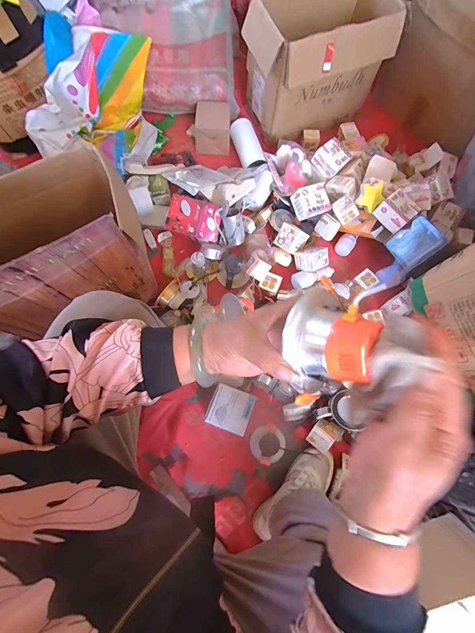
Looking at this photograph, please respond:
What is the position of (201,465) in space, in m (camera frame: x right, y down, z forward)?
(-0.088, 0.366, 0.753)

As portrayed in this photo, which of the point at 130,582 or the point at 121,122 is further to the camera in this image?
the point at 121,122

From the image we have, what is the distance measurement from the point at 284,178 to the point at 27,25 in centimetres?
76.4

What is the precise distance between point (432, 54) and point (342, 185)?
490 mm

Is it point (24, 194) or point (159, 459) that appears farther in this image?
point (159, 459)

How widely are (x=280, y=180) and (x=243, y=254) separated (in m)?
0.257

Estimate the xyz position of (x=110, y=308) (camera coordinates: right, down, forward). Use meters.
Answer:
(-0.161, -0.010, 0.388)

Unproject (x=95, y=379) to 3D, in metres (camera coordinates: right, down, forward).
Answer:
(-0.142, 0.063, 0.307)

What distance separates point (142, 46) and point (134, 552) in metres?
1.213

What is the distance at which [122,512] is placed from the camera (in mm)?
256

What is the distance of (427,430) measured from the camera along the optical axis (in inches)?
8.17

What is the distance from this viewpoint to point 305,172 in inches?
35.82

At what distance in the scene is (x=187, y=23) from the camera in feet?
3.026

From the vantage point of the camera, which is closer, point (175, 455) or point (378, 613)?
point (378, 613)

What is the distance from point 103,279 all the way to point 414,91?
3.850 feet

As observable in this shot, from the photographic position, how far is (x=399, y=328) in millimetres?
243

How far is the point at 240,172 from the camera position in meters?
0.952

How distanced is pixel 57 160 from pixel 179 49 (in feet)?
2.110

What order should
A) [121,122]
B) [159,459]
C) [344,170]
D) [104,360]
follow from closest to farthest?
[104,360] < [159,459] < [344,170] < [121,122]

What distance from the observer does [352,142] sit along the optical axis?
3.055ft

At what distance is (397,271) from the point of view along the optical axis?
89.2 centimetres

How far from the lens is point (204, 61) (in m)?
0.943

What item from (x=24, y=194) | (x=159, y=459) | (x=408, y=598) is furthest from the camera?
(x=159, y=459)
